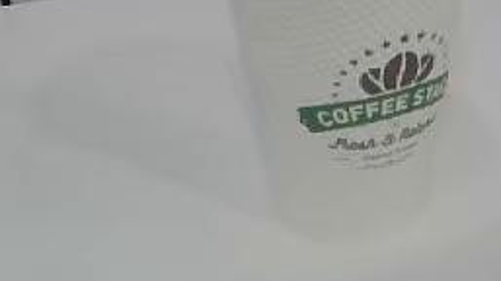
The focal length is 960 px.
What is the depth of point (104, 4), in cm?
48.9
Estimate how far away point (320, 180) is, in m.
0.324
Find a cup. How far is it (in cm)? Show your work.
Location: (347, 32)
Endpoints: (241, 57), (461, 5)
Size in the image = √((461 − 241)² + (57 − 5)²) = 226 px
Physical size ≈ 7.1 cm
Distance = focal length × physical size / size in the image = 960 × 7.1 / 226 = 30.2 cm
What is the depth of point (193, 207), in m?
0.361
